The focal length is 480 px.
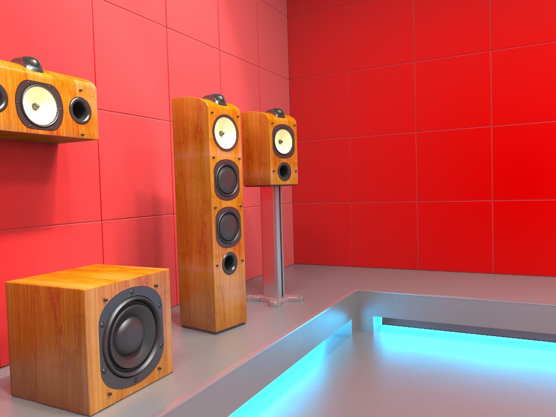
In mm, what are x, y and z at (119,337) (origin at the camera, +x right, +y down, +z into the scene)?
(-479, 390, 1452)

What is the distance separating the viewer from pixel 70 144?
6.64 feet

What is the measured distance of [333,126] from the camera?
12.3 feet

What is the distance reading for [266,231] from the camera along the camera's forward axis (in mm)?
2670

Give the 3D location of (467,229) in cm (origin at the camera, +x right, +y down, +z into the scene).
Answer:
(131, 14, 334)

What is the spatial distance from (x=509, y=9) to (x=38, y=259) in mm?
3142

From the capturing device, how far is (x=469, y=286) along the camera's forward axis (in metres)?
2.89

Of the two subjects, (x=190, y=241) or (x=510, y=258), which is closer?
(x=190, y=241)

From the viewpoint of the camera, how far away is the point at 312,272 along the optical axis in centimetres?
355

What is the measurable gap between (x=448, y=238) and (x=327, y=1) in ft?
6.61

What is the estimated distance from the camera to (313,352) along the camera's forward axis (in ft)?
8.39

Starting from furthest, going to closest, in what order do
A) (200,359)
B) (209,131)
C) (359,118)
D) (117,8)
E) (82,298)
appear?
(359,118), (117,8), (209,131), (200,359), (82,298)

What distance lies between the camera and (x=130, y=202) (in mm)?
2325

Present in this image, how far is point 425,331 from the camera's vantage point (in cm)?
286

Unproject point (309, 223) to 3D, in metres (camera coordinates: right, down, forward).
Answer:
(0.25, 0.12, 3.88)

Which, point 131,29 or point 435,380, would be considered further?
point 131,29

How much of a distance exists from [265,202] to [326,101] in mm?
1435

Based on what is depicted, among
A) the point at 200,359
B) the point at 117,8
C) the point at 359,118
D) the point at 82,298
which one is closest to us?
the point at 82,298

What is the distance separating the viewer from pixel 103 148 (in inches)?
86.0

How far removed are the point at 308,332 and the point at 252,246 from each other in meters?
1.20

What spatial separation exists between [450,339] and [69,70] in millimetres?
2364

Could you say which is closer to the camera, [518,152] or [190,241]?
[190,241]

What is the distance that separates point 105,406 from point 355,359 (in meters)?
1.38
